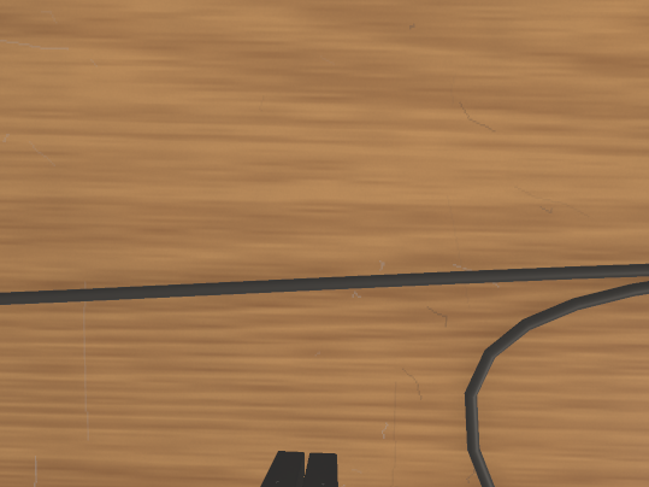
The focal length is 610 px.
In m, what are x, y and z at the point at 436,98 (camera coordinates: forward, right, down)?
(0.224, 0.041, -0.053)

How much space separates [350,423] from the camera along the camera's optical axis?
23.7 centimetres

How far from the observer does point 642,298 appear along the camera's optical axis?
0.751 feet

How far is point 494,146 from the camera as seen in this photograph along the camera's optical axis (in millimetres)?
225

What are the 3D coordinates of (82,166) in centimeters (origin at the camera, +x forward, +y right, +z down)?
(23.0, -9.1, -2.9)

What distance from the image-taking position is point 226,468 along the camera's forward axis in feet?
0.789

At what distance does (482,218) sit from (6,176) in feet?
0.588

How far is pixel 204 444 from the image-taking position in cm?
24.0

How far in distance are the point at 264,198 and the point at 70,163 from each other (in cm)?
7.4

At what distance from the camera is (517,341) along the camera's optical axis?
0.761ft

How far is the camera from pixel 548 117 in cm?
22.3

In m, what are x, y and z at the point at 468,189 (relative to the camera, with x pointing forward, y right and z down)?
(0.227, 0.054, -0.020)

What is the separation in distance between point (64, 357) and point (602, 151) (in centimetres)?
21.8

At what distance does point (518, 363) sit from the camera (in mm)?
233

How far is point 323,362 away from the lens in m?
0.235
